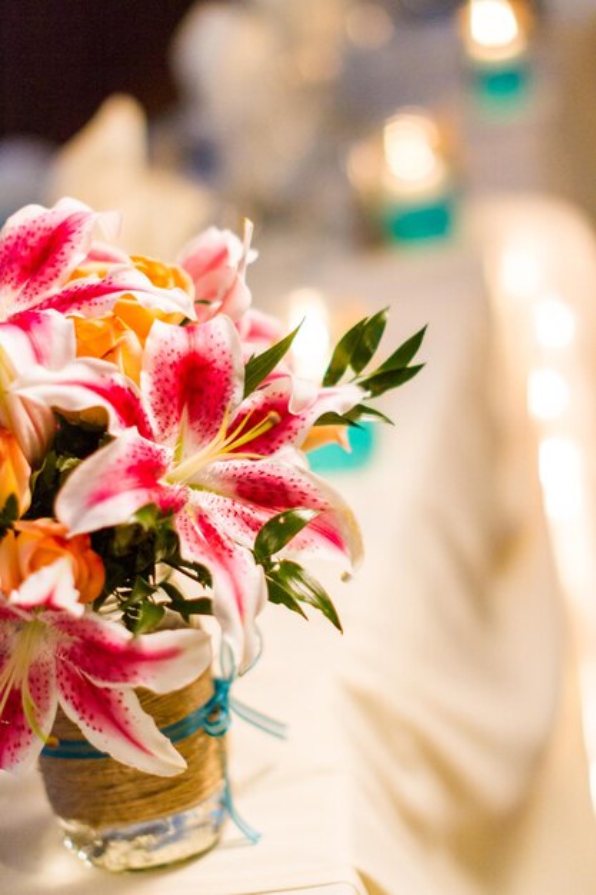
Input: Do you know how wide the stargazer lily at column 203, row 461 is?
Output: Around 5.7 inches
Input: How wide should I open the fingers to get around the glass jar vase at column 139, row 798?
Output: Around 3.4 inches
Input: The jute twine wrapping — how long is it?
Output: Around 3.4 inches
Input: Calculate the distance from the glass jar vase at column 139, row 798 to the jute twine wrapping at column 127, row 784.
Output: Around 0.4 inches
